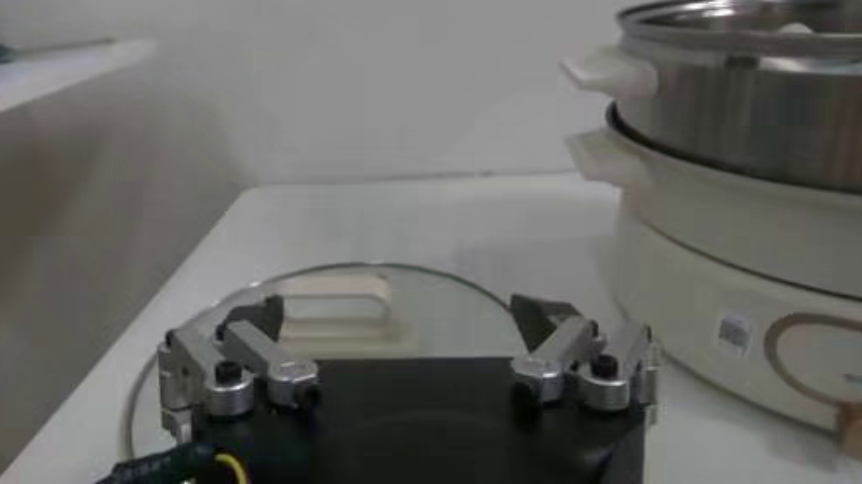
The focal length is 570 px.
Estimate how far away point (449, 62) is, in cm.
68.6
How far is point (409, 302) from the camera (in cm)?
46.8
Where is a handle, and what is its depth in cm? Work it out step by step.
Location: (607, 71)
Opposite edges: (564, 72), (655, 72)
Size in pixels = 655 - 564 = 91 px
Real size ≈ 5.4 cm
Distance = focal length · real size / size in pixels = 570 · 5.4 / 91 = 33.8 cm
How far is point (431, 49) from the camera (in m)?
0.682
